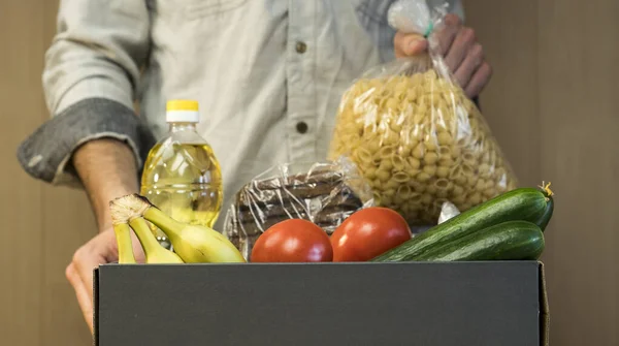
The yellow banana seen at (x=194, y=240) sits 113.9 cm from the camera.
The straight-line distance between the green cucumber seen at (x=476, y=221) and the yellow banana seen at (x=194, y=240) is 26.4 cm.
Side to side, the width of the yellow banana seen at (x=194, y=240) is about 3.5 cm.
The red tomato seen at (x=293, y=244) has a depth from the camera of 120.9 cm.
Of the bunch of bananas and the cooking oil bottle seen at (x=183, y=171), the one farther from the camera is the cooking oil bottle.
